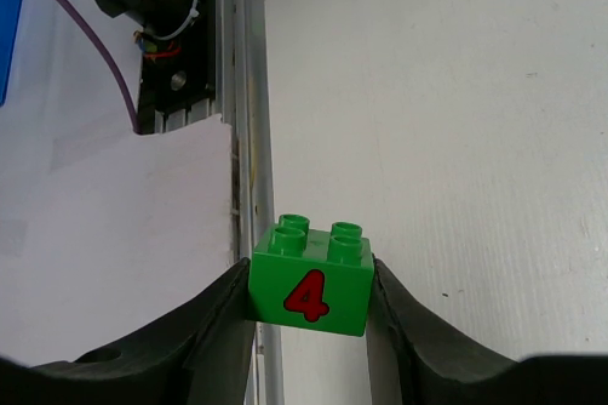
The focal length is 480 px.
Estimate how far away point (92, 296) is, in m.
0.457
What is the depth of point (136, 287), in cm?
42.9
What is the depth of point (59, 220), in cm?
51.5
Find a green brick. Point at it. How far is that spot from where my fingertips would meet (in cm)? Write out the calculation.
Where the fingertips would meet: pixel (312, 269), depth ≈ 14.9 cm
Green brick: pixel (305, 269), depth ≈ 12.2 cm
Ahead = object depth − fingertip depth = 12.2 − 14.9 = -2.7 cm
Right of the fingertips ≈ 0.0 cm
Down from the fingertips ≈ -0.3 cm
Total distance = √(ahead² + right² + down²) = √((-2.7)² + 0.0² + (-0.3)²) = 2.7 cm
